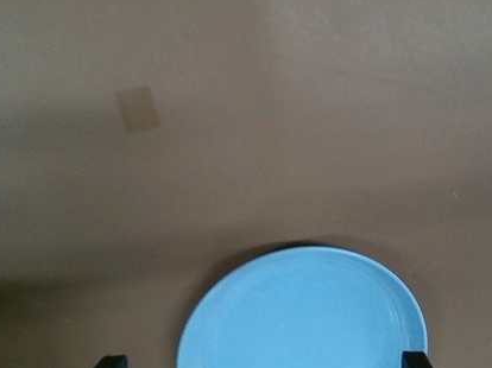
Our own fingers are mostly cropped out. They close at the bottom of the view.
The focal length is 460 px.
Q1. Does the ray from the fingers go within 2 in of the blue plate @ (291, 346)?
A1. No

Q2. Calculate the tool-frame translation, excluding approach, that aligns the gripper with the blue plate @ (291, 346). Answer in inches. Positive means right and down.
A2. [0.2, 3.2]

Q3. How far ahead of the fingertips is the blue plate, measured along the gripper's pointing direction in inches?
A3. 8.0

